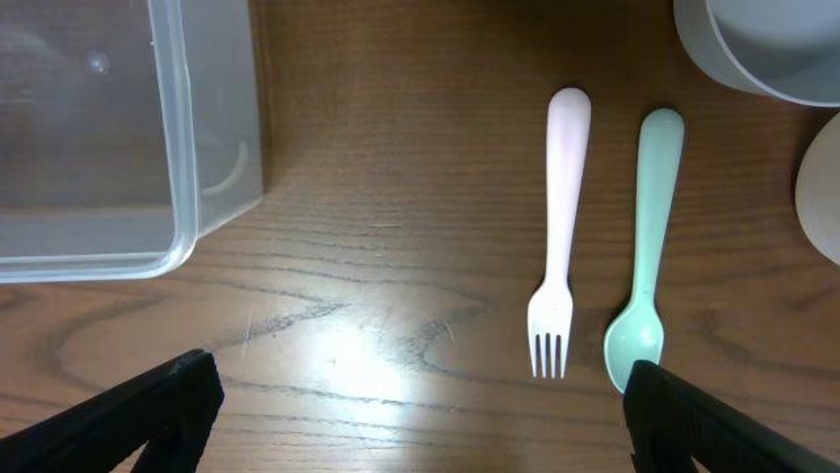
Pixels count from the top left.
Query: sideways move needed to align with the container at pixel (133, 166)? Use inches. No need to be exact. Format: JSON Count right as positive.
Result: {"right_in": -6}
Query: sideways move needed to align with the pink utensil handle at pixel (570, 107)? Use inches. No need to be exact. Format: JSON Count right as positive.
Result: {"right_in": 3}
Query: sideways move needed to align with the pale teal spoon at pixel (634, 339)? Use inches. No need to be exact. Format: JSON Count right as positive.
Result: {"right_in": 5}
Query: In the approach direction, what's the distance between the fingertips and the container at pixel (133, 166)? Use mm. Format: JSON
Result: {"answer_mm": 163}
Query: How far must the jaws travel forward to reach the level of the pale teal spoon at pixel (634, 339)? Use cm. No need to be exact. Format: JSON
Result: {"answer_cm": 13}
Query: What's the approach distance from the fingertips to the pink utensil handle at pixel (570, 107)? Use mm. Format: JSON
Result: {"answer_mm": 156}
